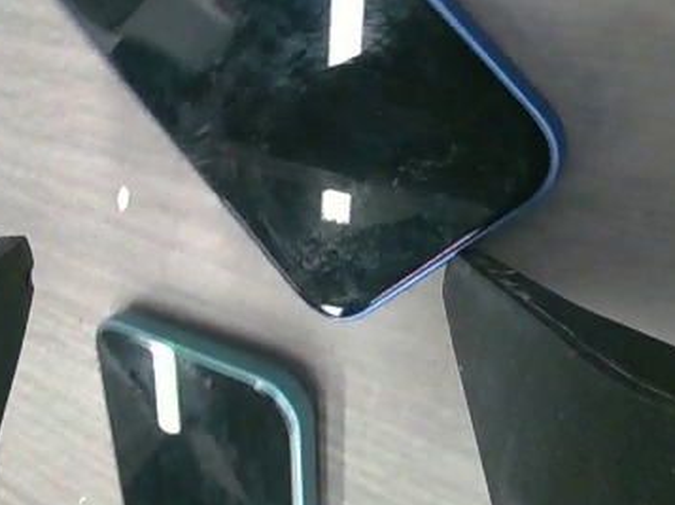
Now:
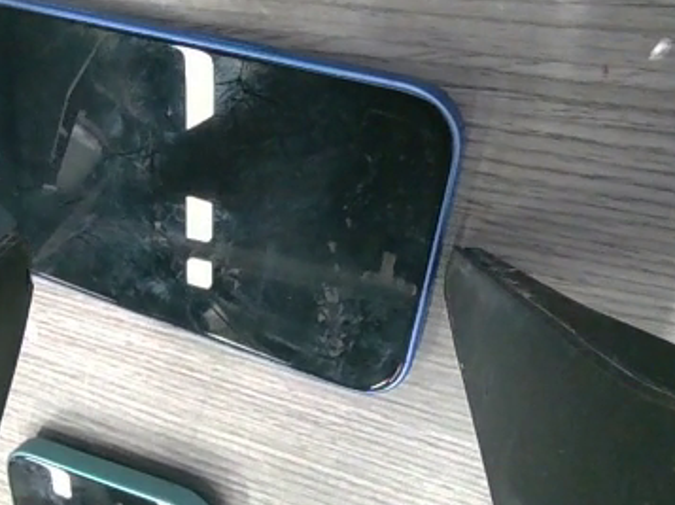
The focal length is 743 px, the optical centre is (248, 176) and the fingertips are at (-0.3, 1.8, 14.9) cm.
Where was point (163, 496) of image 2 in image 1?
[254, 375]
